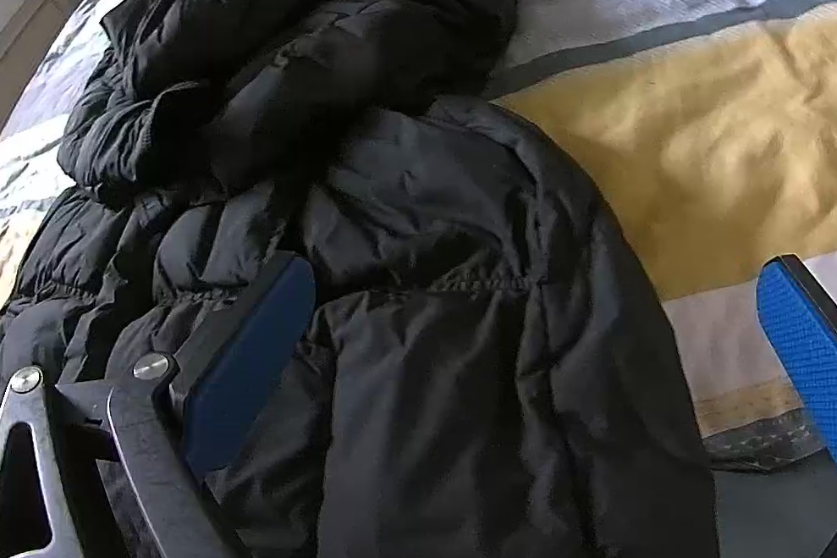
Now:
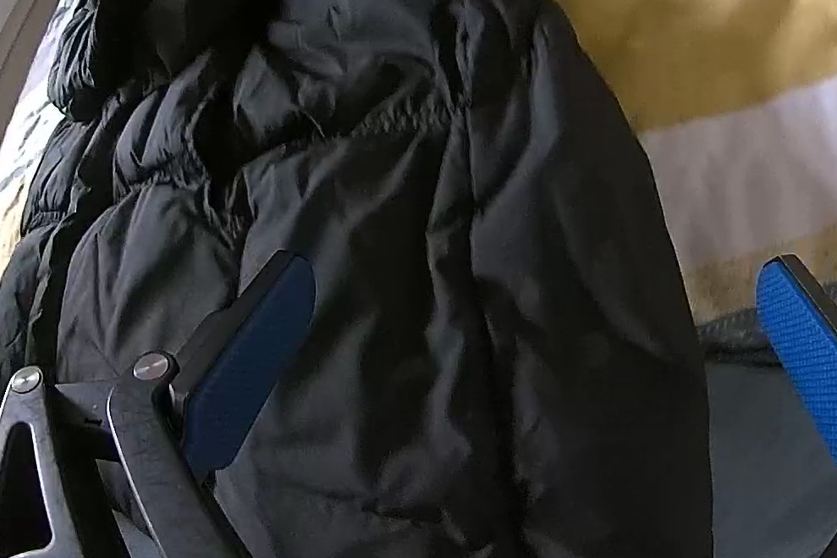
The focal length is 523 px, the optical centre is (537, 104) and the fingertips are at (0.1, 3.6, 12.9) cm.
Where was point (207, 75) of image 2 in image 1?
[274, 208]
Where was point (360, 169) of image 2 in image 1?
[452, 325]
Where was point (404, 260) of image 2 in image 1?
[499, 397]
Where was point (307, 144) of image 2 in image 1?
[386, 292]
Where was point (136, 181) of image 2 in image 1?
[190, 289]
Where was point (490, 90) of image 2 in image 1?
[560, 271]
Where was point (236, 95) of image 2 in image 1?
[308, 234]
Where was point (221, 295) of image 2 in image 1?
[312, 416]
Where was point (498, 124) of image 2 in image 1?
[567, 299]
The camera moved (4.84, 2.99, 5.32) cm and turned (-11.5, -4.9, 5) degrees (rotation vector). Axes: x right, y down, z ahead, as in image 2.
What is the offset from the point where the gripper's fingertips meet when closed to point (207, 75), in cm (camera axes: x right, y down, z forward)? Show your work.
Match in image 1: (274, 208)
Lens distortion: too large to triangulate
Depth ≈ 22.9 cm
Right of the camera ≈ -16.9 cm
Down from the camera ≈ -1.5 cm
Offset = (right, down, depth) - fingertips = (-16.9, -1.5, 22.9) - (0.1, 3.6, 12.9) = (-17.0, -5.1, 10.0) cm
Between the fingers? no
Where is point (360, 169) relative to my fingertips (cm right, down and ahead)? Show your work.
Match in image 1: (452, 325)
Lens distortion: noticeable, but triangulation still works here
Corrected for the turn = (452, 325) rotated by (11.5, 4.9, -5) degrees = (515, 212)
Disparity in x = 515 - 360 = 155 px
Pixels from centre = 515 - 537 = -22 px
Depth = (focal length * move right - pixels from centre * move ahead) / disparity = (523 * 4.84 - (-22) * 5.32) / 155 = (2531.32 - (-117.04)) / 155 = 2648.36 / 155 = 17.1 cm
Right of the camera ≈ -6.1 cm
Down from the camera ≈ 2.2 cm
Offset = (right, down, depth) - fingertips = (-6.1, 2.2, 17.1) - (0.1, 3.6, 12.9) = (-6.2, -1.4, 4.2) cm
Between the fingers? no
